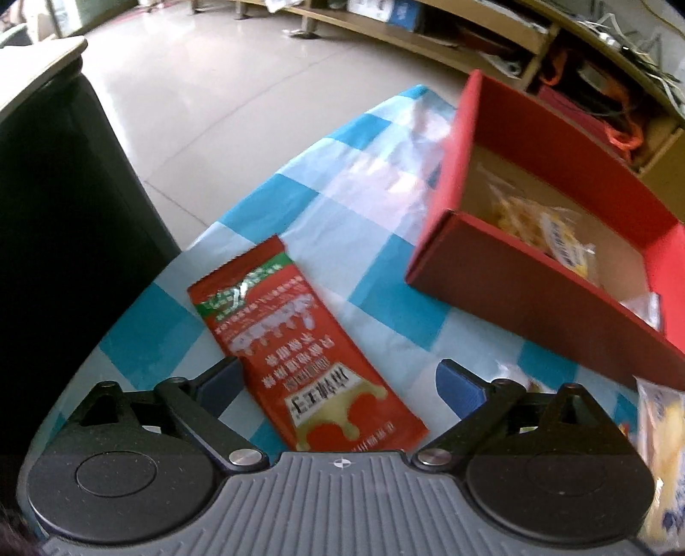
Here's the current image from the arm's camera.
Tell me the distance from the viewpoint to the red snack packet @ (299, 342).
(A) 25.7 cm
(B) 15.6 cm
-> B
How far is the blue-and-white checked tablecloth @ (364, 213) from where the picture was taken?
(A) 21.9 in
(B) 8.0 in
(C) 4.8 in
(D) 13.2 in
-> B
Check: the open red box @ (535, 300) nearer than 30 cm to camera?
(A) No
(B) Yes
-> B
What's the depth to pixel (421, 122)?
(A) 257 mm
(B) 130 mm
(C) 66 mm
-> A
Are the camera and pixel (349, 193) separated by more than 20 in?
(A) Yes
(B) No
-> B
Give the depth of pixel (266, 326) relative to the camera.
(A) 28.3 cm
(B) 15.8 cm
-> B
